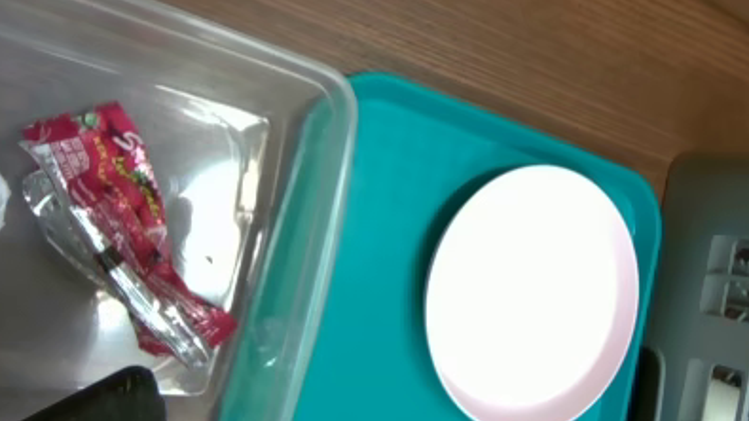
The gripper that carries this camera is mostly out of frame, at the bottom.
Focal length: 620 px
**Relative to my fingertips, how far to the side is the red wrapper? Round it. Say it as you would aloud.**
seven inches to the left

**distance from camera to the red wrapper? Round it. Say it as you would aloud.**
eleven inches

